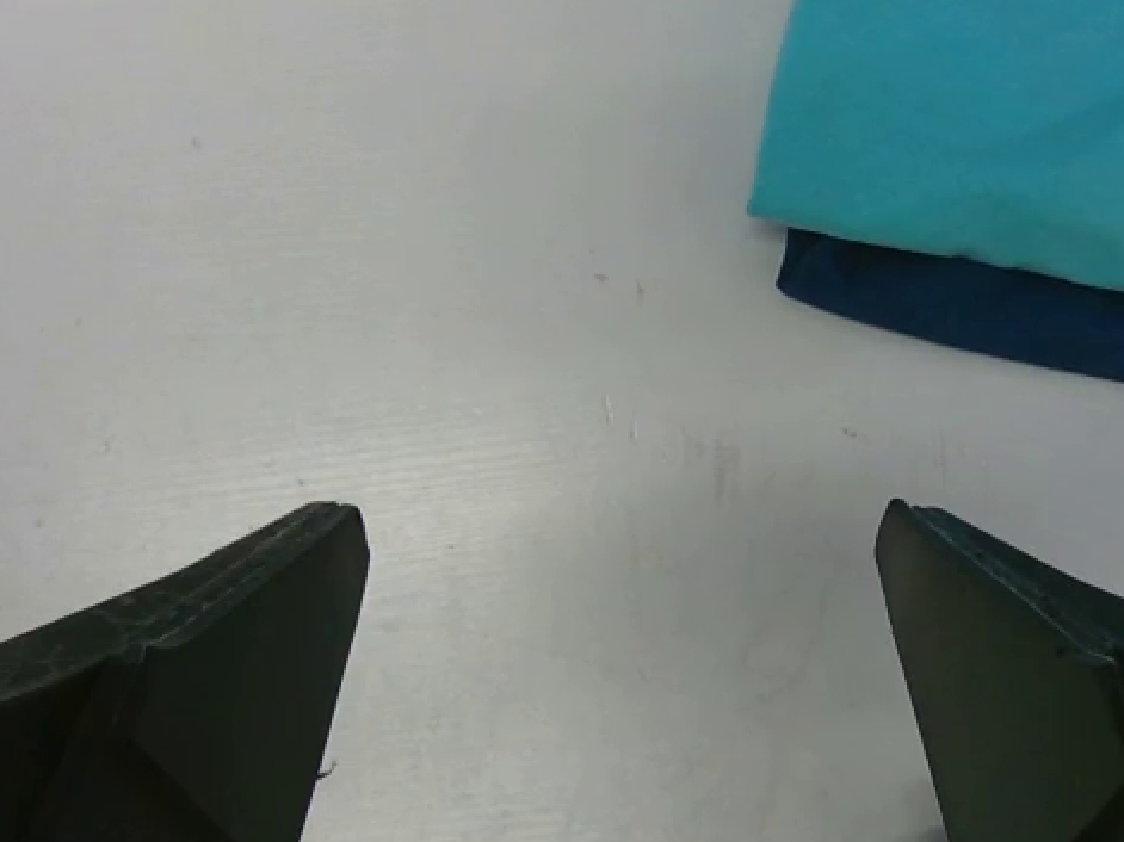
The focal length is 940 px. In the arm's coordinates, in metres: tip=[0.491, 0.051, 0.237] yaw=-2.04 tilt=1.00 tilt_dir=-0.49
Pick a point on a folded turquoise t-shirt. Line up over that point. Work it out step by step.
Folded turquoise t-shirt: at (1082, 39)
Where the gripper would land: (595, 512)
Gap right in the picture ≈ 0.182 m
Gap up in the picture ≈ 0.176 m
Picture right, in the arm's axes = (cos(yaw), sin(yaw)) = (cos(-2.04), sin(-2.04)) = (-0.452, -0.892)
Picture up, in the arm's axes = (-sin(yaw), cos(yaw)) = (0.892, -0.452)
Move = gap right * picture right + gap up * picture up = 0.182 * (-0.452, -0.892) + 0.176 * (0.892, -0.452) = (0.075, -0.242) m
Target = tip + move = (0.491, 0.051) + (0.075, -0.242) = (0.566, -0.191) m
Length of the move = sqrt(0.075^2 + (-0.242)^2) = 0.253 m
Lined up before the move (within 0.02 m)? 0.253 >= 0.02, so no
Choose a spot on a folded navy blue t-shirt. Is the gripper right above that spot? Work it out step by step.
Folded navy blue t-shirt: at (1058, 313)
Where the gripper would land: (595, 512)
Gap right in the picture ≈ 0.182 m
Gap up in the picture ≈ 0.078 m
Picture right, in the arm's axes = (cos(yaw), sin(yaw)) = (cos(-2.04), sin(-2.04)) = (-0.452, -0.892)
Picture up, in the arm's axes = (-sin(yaw), cos(yaw)) = (0.892, -0.452)
Move = gap right * picture right + gap up * picture up = 0.182 * (-0.452, -0.892) + 0.078 * (0.892, -0.452) = (-0.013, -0.198) m
Target = tip + move = (0.491, 0.051) + (-0.013, -0.198) = (0.478, -0.147) m
Length of the move = sqrt((-0.013)^2 + (-0.198)^2) = 0.198 m
Lined up (within 0.02 m)? 0.198 >= 0.02, so no
